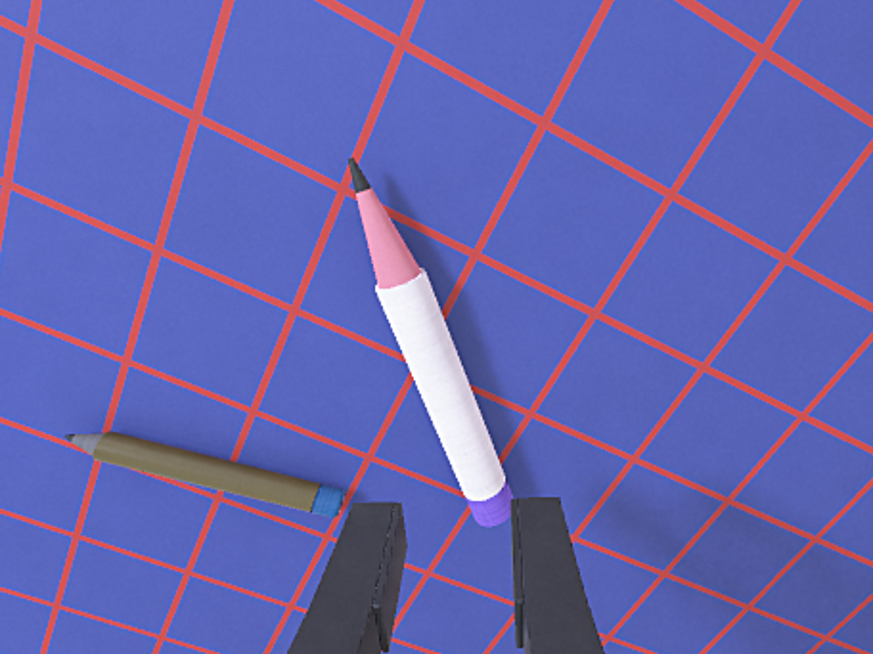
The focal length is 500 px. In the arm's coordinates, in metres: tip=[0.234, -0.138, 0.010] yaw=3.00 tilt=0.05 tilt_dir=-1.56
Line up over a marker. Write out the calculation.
Marker: pixel (433, 360)
Spot straight below the gripper: (468, 400)
Error right in the image: about -0.009 m
Error up in the image: about 0.017 m
Image right, in the arm's axes = (cos(yaw), sin(yaw)) = (cos(3.00), sin(3.00)) = (-0.990, 0.141)
Image up, in the arm's axes = (-sin(yaw), cos(yaw)) = (-0.141, -0.990)
Move = error right * image right + error up * image up = -0.009 * (-0.990, 0.141) + 0.017 * (-0.141, -0.990) = (0.007, -0.018) m
Goal = tip + move = (0.234, -0.138) + (0.007, -0.018) = (0.241, -0.156) m
Length of the move = sqrt(0.007^2 + (-0.018)^2) = 0.019 m
Lined up already (within 0.02 m)? 0.019 < 0.02, so yes
